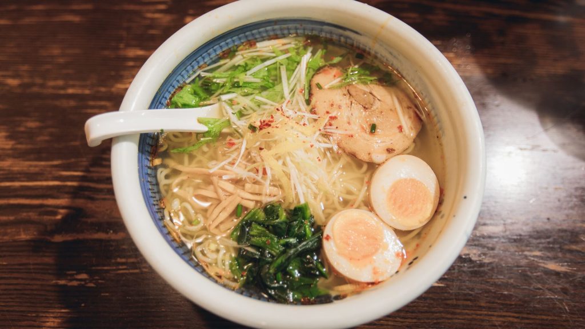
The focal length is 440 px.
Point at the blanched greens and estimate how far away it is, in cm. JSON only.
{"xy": [279, 253], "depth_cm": 27.5}
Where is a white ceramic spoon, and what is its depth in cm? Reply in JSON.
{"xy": [147, 122], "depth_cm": 25.5}
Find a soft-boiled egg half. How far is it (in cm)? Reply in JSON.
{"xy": [361, 247], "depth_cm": 27.1}
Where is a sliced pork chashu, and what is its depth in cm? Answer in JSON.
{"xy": [363, 115], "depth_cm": 31.6}
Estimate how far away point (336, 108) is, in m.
0.315
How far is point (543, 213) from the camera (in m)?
0.324
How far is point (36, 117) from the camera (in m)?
0.349
